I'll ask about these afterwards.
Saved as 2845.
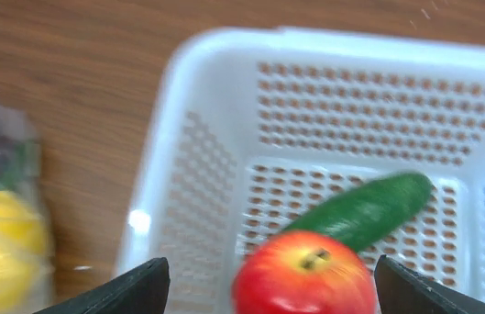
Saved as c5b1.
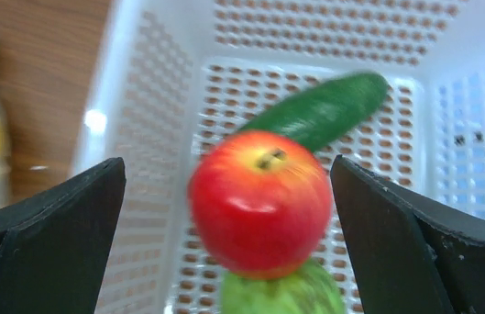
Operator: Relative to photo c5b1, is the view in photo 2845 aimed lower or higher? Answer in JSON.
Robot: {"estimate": "higher"}
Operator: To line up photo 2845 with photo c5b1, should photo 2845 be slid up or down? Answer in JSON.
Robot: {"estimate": "up"}
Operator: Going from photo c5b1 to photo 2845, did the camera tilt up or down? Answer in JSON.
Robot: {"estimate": "up"}
